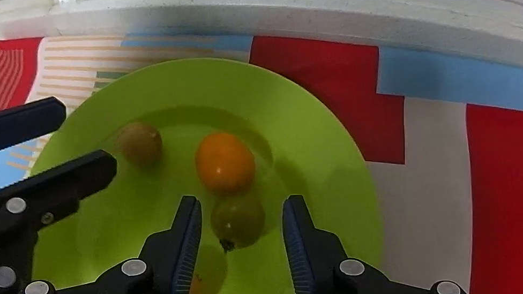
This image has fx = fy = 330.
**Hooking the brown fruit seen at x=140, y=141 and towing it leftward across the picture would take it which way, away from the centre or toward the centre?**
Away from the centre.

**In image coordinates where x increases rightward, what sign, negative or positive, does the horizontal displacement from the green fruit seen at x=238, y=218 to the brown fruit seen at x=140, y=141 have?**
Negative.

